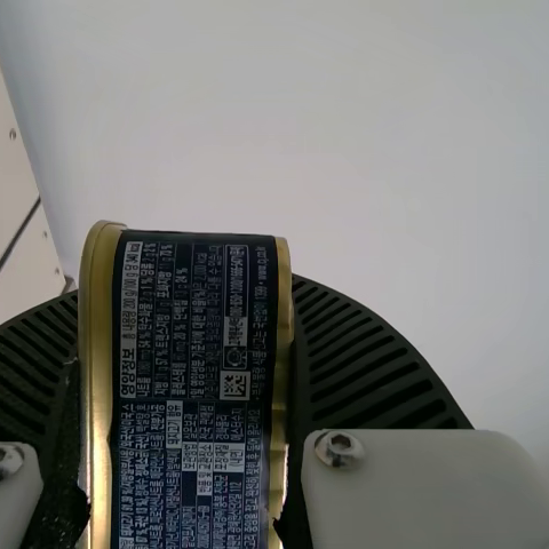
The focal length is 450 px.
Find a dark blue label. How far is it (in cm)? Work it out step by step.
Location: (196, 296)
Endpoints: (114, 389), (271, 392)
Span in pixels = sqrt((271 - 114)**2 + (392 - 389)**2) = 157 px
True span ~ 3.5 cm
Distance from the camera = focal length * true span / span in pixels = 450 * 3.5 / 157 = 10.0 cm
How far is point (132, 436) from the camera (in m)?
0.10
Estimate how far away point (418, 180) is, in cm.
66.5
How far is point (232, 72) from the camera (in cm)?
58.3
